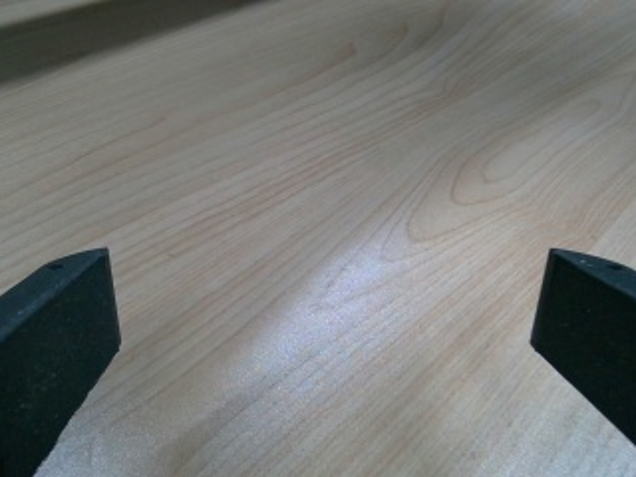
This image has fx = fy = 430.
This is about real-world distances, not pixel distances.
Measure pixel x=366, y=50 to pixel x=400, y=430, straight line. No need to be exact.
roughly 24 cm
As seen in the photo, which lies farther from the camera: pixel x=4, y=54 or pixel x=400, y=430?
pixel x=4, y=54
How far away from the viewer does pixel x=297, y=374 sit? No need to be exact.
roughly 13 cm
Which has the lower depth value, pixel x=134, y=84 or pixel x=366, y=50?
pixel x=134, y=84
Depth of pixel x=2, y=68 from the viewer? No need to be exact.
roughly 24 cm
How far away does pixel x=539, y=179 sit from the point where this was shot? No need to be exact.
roughly 20 cm
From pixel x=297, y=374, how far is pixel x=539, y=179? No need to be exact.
roughly 15 cm
